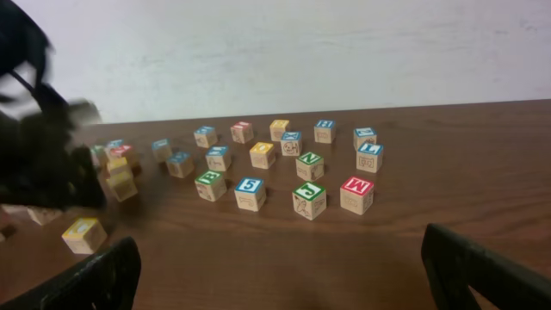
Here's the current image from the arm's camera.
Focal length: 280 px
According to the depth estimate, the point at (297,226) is 33.4 cm from the camera.
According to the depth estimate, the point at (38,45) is 24.6 cm from the camera.
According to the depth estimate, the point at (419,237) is 29.6 cm from the camera.
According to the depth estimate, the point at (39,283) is 31.0 cm from the camera.
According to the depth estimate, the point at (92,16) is 59.1 cm from the camera.
